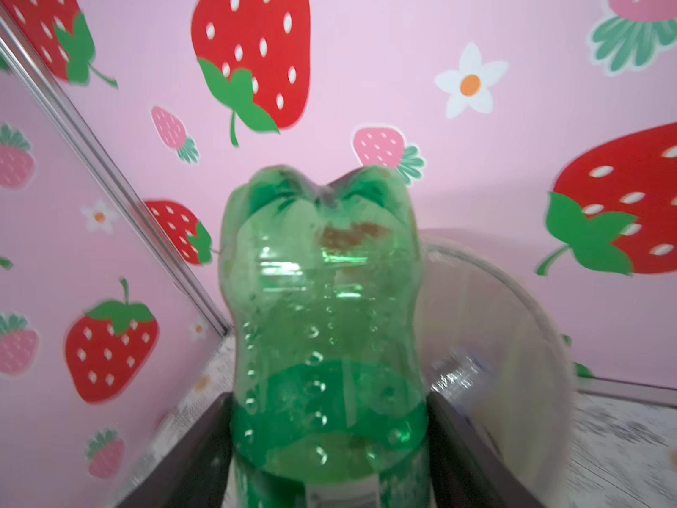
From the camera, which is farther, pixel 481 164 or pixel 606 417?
pixel 606 417

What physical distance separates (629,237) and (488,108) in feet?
0.68

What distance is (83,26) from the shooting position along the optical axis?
394mm

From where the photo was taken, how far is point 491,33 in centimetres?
25.8

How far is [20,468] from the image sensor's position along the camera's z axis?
0.45m

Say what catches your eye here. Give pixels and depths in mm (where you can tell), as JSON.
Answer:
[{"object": "round grey bin", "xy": [522, 343], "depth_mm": 234}, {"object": "green translucent plastic bottle", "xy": [320, 308]}]

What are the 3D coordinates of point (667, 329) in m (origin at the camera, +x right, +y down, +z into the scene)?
(0.404, 0.087, 0.364)

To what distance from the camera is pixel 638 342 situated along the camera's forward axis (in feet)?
1.27

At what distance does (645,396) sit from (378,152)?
0.47 m

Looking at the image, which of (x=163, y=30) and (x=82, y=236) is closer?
(x=163, y=30)

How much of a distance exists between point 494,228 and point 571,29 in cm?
19.3

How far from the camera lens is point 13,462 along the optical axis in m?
0.45

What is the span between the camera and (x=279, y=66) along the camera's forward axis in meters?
0.34

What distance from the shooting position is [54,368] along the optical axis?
1.610 ft

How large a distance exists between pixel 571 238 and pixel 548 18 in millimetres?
219

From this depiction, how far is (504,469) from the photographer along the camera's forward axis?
6.5 centimetres

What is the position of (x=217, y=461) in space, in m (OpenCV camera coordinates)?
(-0.034, 0.055, 0.080)

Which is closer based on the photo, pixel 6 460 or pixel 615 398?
pixel 615 398
